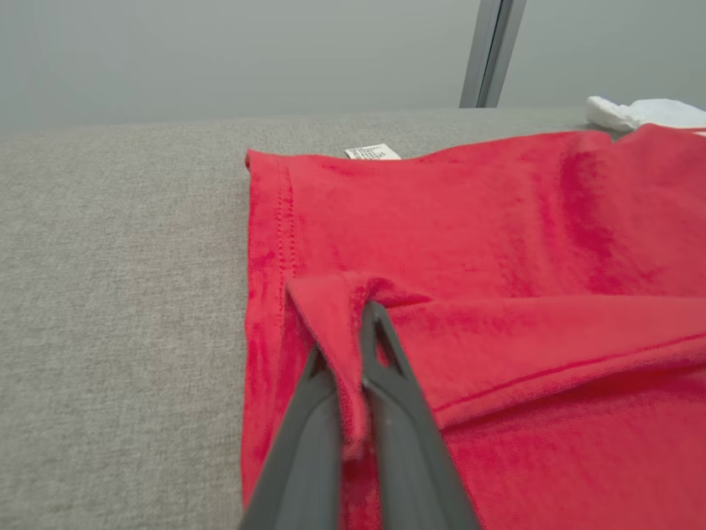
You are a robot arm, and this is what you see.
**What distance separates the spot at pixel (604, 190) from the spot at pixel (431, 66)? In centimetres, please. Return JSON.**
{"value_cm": 43.6}

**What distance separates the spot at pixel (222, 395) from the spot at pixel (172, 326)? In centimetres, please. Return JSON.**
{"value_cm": 3.5}

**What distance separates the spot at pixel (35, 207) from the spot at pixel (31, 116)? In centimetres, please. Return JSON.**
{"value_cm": 40.9}

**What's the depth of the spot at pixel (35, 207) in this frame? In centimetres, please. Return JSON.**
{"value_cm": 20.4}

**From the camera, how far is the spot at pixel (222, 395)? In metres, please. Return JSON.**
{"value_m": 0.128}

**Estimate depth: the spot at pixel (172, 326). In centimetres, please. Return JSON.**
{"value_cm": 14.7}

